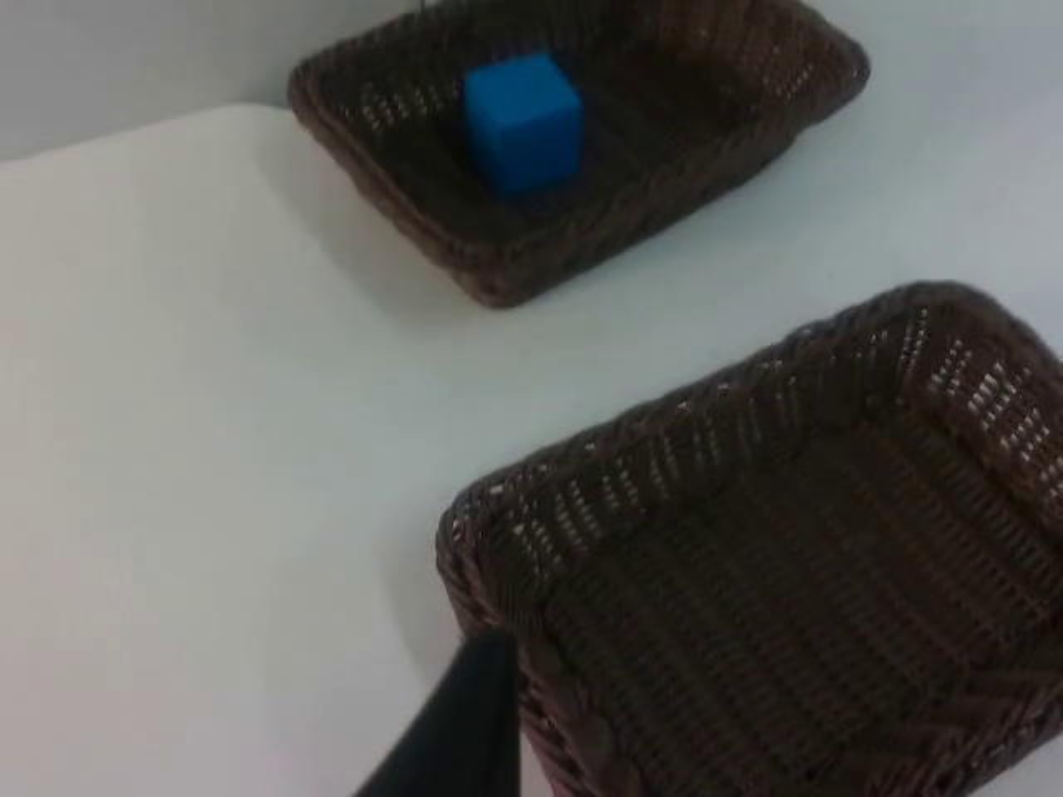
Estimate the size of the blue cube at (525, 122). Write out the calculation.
True size ≈ 7.0 cm
Endpoints: (509, 60), (543, 186)
Apparent size = √((543 - 509)² + (186 - 60)²) = 131 px
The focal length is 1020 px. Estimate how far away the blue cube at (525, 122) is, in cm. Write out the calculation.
Distance = focal length · true size / apparent size = 1020 · 7.0 / 131 = 54.5 cm
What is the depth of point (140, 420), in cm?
50.5
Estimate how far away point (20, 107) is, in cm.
58.2
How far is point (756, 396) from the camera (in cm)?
46.3
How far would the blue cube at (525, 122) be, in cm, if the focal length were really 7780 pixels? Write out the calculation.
Distance = focal length · true size / apparent size = 7780 · 7.0 / 131 = 415.7 cm
